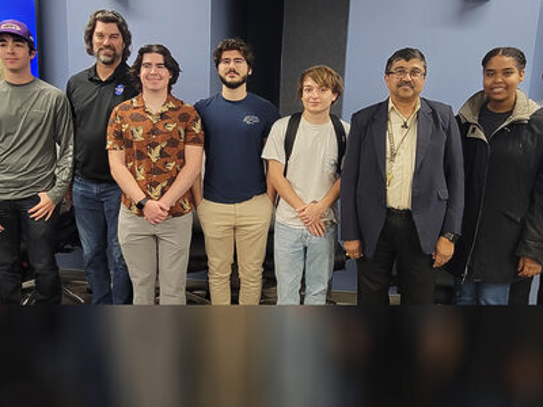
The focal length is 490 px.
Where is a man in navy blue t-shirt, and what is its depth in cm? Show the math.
Position in the image: (235, 177)
Edges: (235, 38), (240, 301)
Size in pixels = sqrt((240 - 235)^2 + (301 - 38)^2) = 263 px
Physical size ≈ 155.3 cm
Depth = focal length * physical size / size in pixels = 490 * 155.3 / 263 = 289.3 cm
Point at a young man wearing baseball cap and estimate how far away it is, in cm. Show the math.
Position in the image: (21, 166)
Edges: (15, 22), (18, 301)
Size in pixels = sqrt((18 - 15)^2 + (301 - 22)^2) = 279 px
Physical size ≈ 155.7 cm
Depth = focal length * physical size / size in pixels = 490 * 155.7 / 279 = 273.5 cm
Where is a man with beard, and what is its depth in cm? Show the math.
Position in the image: (95, 156)
Edges: (101, 10), (101, 303)
Size in pixels = 303 - 10 = 293 px
Physical size ≈ 173.7 cm
Depth = focal length * physical size / size in pixels = 490 * 173.7 / 293 = 290.5 cm
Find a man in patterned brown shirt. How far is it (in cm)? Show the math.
Position in the image: (156, 177)
Edges: (154, 44), (154, 301)
Size in pixels = 301 - 44 = 257 px
Physical size ≈ 146.9 cm
Depth = focal length * physical size / size in pixels = 490 * 146.9 / 257 = 280.1 cm
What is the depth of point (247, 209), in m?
2.92
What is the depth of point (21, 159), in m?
2.72
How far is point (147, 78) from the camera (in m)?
2.78
